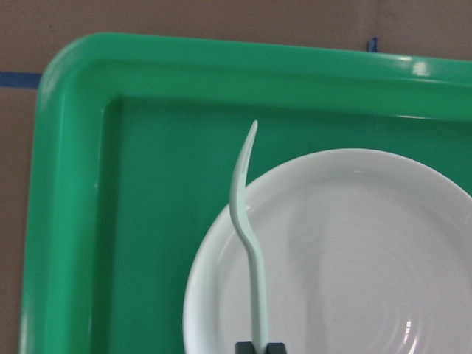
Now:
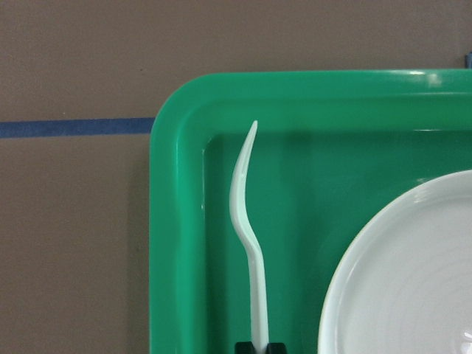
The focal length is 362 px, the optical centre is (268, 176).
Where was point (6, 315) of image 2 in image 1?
out of view
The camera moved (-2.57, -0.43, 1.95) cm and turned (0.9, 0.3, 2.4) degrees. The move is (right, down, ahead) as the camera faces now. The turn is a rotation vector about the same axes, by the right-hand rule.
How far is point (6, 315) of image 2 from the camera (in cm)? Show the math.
Match in image 1: out of view, so can't triangulate
Estimated depth ~ 19.9 cm
